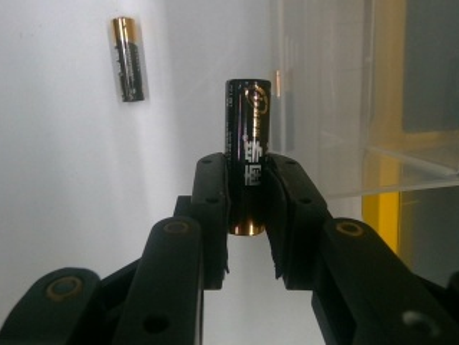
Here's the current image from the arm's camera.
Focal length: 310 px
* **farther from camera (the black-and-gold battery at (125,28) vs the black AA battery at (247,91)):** black-and-gold battery
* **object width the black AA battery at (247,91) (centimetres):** 1.2
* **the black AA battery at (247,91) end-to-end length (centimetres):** 4.7
